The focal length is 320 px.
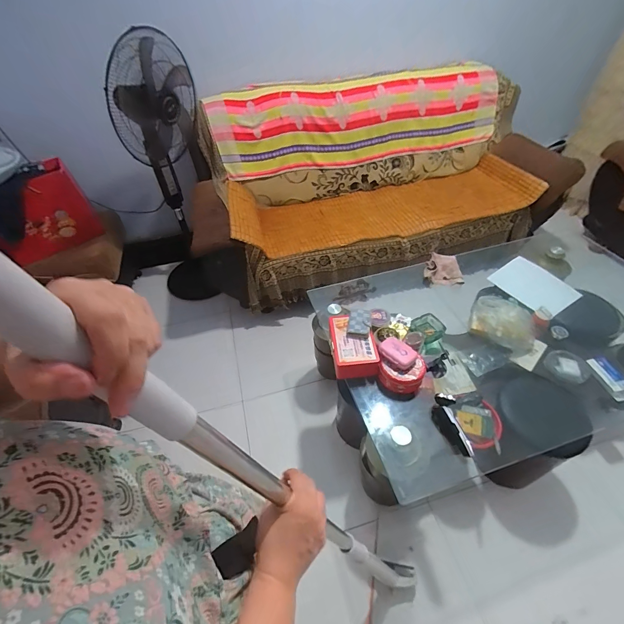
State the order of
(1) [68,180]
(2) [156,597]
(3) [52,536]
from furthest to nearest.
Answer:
(1) [68,180], (2) [156,597], (3) [52,536]

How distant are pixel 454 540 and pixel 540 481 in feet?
1.21

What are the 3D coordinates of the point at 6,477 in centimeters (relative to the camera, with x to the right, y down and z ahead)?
(-18.3, 9.9, 19.3)

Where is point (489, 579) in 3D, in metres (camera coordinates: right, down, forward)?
(0.561, 0.844, 1.018)

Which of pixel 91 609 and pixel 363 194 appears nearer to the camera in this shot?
pixel 91 609

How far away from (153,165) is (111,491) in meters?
1.51

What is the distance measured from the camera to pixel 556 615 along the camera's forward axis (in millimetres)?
954

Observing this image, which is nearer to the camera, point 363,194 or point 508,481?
point 508,481

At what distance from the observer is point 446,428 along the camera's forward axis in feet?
3.33

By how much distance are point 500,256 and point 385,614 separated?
5.533 feet

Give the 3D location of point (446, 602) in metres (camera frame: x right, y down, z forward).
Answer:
(0.409, 0.879, 0.975)

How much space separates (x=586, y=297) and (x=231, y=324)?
1633 millimetres

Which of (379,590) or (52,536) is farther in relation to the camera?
(379,590)

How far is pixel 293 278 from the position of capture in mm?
1607

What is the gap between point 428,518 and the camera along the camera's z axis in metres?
1.13

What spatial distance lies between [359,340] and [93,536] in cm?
83.9

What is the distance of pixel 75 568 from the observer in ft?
0.62

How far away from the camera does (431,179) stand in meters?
1.95

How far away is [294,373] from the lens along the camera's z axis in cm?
163.5

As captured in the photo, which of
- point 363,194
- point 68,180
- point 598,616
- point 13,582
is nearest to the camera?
point 13,582

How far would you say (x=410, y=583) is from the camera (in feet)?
3.12

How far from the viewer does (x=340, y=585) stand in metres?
0.99

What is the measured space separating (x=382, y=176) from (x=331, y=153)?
1.096ft
